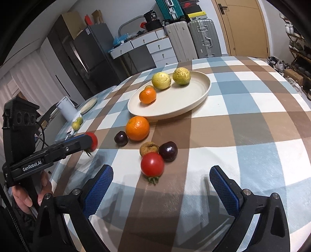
<question>Of the brown fruit at (x=148, y=148) and the white jug at (x=66, y=110), which one is farther from the camera?</question>
<answer>The white jug</answer>
<question>gripper aperture needed for the mandarin at (x=147, y=96)?</question>
<answer>0.042 m</answer>
<question>What's the camera's distance to the dark plum at (x=168, y=151)?</question>
<answer>0.148 m</answer>
